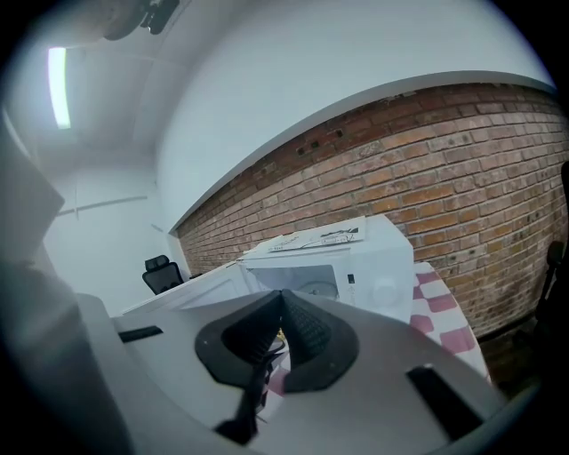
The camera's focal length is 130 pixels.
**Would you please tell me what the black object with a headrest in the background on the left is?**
It looks like an office chair.

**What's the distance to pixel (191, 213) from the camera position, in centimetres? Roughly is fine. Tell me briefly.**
The camera is 137 centimeters from pixel (191, 213).

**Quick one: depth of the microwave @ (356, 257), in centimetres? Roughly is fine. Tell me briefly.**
It's roughly 20 centimeters from the lens.

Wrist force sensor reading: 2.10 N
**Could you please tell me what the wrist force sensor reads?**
It reads 2.10 N.

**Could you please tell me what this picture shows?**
It shows a wide-angle view from a gripper's camera of a white, box-like appliance with an open front, standing on a checkered cloth in front of a brick wall.

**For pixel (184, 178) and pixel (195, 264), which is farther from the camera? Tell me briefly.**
Looks like pixel (195, 264).

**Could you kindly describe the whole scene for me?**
The view is through a fisheye lens, with pale gripper parts and dark, textured fingers in the foreground. Beyond them are a white, open-fronted appliance and a pink-and-white checkered cloth, with a brick wall on the right. On the left, there is a black chair near a white wall, and a bright light is on the ceiling.

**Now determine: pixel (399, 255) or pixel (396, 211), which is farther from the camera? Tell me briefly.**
Looks like pixel (396, 211).

